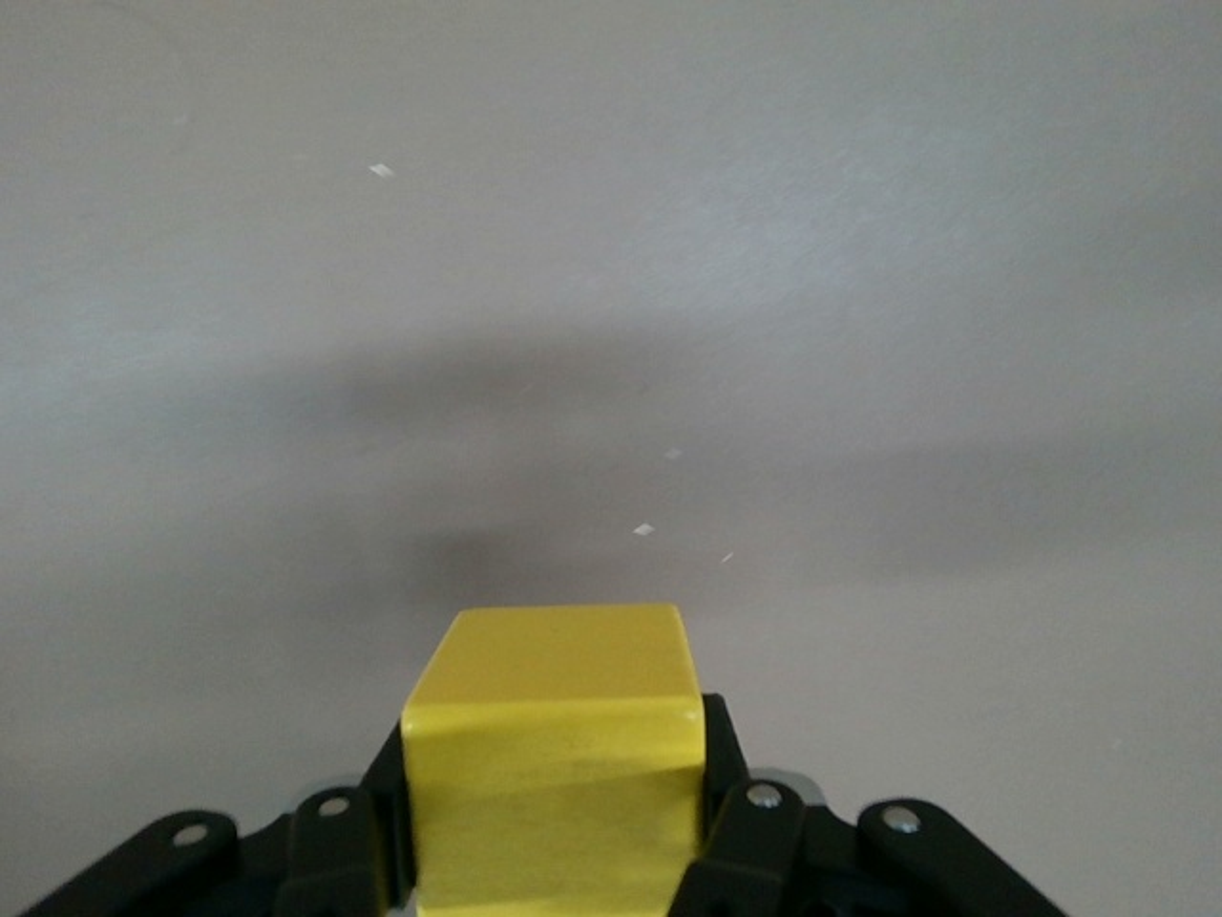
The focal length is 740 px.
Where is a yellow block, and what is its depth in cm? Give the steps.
Location: (554, 721)
Edge pixels: (407, 761), (703, 761)
Span in the image = 703 - 407 = 296 px
Actual span ~ 4.9 cm
Distance from the camera = focal length * actual span / span in the image = 740 * 4.9 / 296 = 12.3 cm
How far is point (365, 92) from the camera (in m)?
0.274
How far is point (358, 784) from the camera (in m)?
0.122
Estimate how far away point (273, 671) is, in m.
0.323
